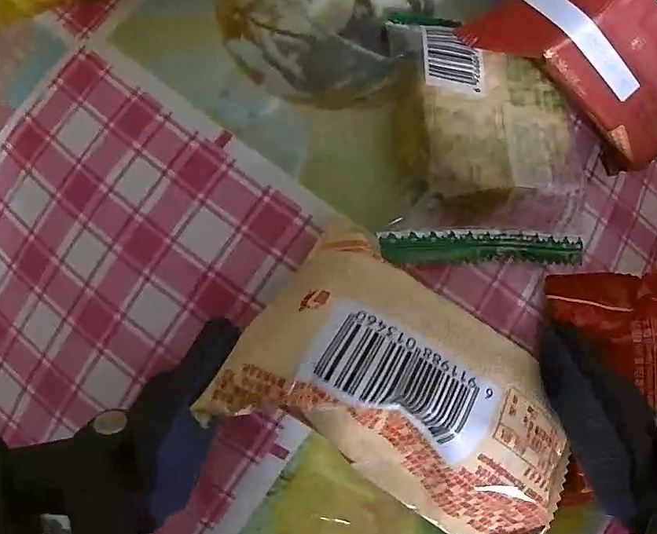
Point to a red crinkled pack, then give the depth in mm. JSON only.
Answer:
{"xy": [656, 320], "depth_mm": 108}

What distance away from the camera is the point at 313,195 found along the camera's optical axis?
13.5 centimetres

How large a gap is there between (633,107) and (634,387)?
0.09 m

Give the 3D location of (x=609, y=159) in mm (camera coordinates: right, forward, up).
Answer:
(97, 143, 35)

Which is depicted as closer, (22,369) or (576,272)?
(22,369)

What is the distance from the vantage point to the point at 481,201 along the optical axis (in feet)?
0.42

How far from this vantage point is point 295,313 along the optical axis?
0.322 ft

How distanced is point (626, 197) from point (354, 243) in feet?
0.35

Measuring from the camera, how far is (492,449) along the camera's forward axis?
0.301ft

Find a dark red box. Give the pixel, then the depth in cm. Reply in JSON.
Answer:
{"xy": [609, 52], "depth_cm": 10.7}

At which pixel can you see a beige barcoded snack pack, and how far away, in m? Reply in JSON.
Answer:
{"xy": [405, 399], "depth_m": 0.090}

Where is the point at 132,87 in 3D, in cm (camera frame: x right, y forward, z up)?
(-6.1, 13.1, 5.2)

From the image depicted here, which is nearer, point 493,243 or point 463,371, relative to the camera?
point 463,371

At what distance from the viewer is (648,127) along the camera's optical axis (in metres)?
0.12

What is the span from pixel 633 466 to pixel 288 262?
9.8 cm

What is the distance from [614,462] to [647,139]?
10.7cm

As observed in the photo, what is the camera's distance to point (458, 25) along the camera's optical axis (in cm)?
13.7

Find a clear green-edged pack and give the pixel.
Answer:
(489, 130)

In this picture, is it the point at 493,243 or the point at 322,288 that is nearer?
the point at 322,288

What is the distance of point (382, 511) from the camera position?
131mm

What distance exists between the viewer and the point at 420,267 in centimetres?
13.7
